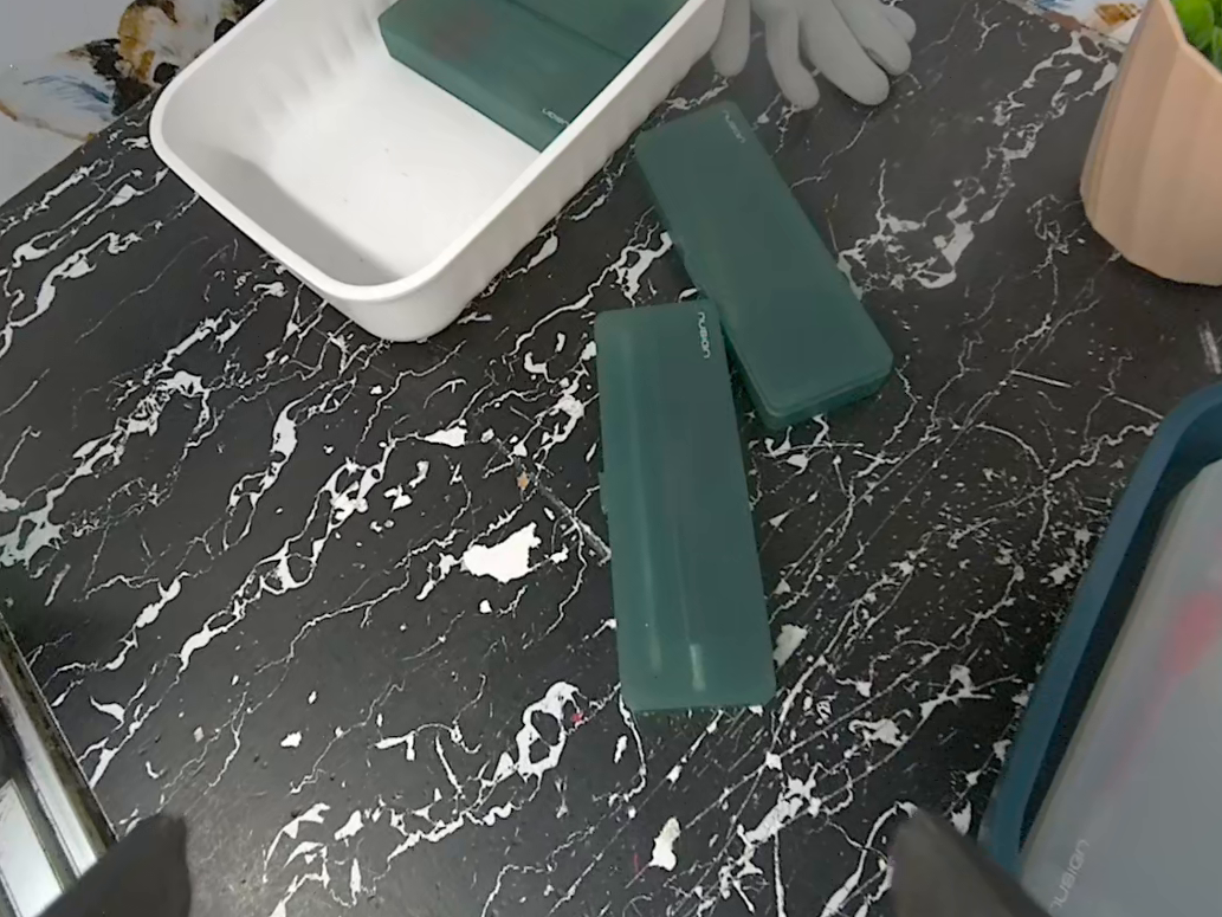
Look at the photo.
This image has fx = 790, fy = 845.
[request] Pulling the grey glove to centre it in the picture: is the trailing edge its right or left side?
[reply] right
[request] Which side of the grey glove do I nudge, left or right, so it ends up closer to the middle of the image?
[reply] right
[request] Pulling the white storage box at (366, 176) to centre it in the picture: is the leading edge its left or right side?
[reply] right
